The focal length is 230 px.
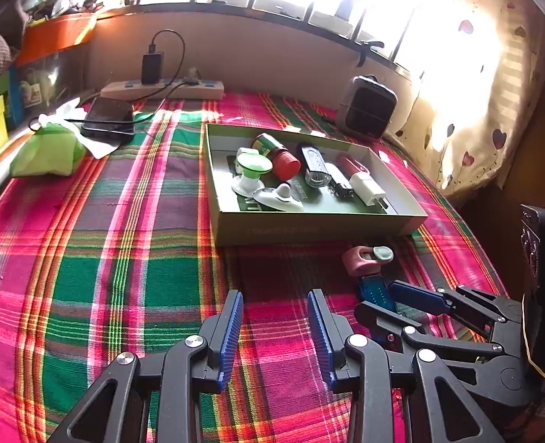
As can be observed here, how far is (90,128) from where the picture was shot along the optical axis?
0.658 feet

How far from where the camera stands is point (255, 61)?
0.479m

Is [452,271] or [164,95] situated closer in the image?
[452,271]

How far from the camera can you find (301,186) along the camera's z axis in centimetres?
26.0

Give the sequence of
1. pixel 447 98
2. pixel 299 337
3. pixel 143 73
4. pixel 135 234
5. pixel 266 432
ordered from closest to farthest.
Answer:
pixel 266 432
pixel 299 337
pixel 135 234
pixel 143 73
pixel 447 98

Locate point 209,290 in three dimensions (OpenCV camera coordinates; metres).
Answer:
(-0.043, 0.046, 0.148)

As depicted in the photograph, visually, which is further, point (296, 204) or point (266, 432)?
point (296, 204)

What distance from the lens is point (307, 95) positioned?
566 mm

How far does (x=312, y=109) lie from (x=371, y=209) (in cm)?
38.3

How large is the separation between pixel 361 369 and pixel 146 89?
49.8 cm

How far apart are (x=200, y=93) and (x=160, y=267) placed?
381 millimetres

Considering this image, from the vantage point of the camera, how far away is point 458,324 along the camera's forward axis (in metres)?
0.179

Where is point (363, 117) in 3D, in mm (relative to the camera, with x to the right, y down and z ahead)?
(189, -219, 431)

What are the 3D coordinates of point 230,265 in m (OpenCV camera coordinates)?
(-0.030, 0.031, 0.166)

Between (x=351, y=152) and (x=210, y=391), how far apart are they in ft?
1.115

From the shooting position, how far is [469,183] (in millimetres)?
529

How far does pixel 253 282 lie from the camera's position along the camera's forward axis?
0.530ft

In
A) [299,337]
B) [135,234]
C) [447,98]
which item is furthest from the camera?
[447,98]

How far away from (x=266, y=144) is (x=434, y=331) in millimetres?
261

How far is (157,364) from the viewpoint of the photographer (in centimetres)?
6.6

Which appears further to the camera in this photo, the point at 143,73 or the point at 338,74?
the point at 338,74

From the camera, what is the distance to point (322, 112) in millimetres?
540

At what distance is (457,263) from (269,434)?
322 mm
